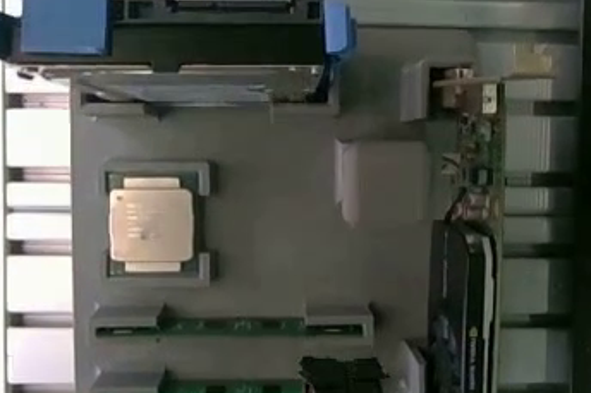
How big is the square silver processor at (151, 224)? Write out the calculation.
True size ≈ 4.8 cm
Endpoints: (151, 179), (151, 272)
Size in pixels = 272 - 179 = 93 px
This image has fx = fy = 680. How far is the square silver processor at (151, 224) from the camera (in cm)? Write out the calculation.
Depth = focal length × true size / size in pixels = 680 × 4.8 / 93 = 35.1 cm
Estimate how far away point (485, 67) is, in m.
0.37
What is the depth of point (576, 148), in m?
0.38
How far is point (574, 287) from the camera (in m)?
0.37
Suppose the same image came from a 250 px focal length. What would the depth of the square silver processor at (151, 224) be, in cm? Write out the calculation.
Depth = focal length × true size / size in pixels = 250 × 4.8 / 93 = 12.9 cm
